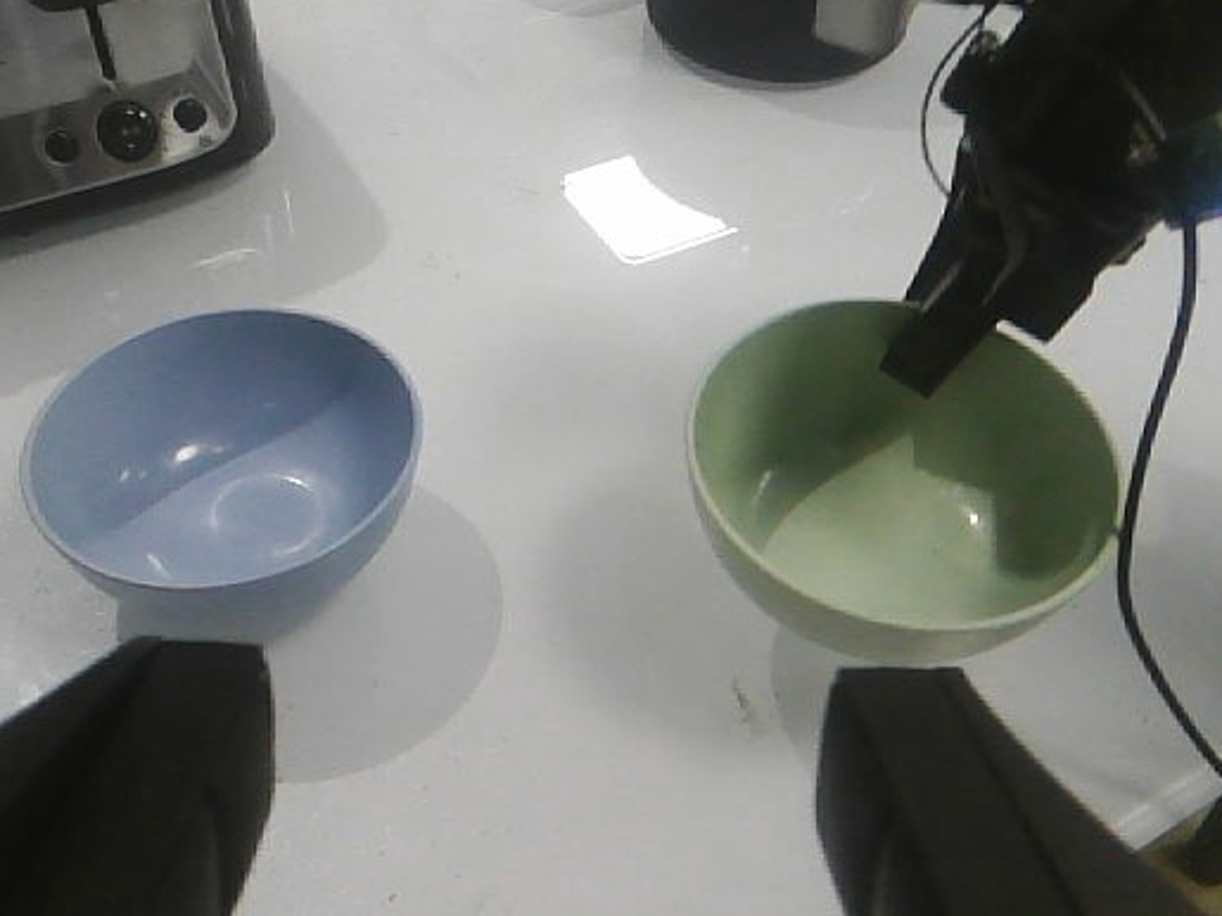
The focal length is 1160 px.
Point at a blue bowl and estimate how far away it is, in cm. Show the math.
Position in the image: (224, 456)
Edges: (85, 576), (382, 351)
Size in pixels = √((382 − 85)² + (576 − 351)²) = 373 px
True size ≈ 13.1 cm
Depth = focal length × true size ÷ size in pixels = 1160 × 13.1 ÷ 373 = 40.7 cm
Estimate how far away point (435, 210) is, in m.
0.58
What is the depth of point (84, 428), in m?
0.41
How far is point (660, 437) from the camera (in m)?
0.47
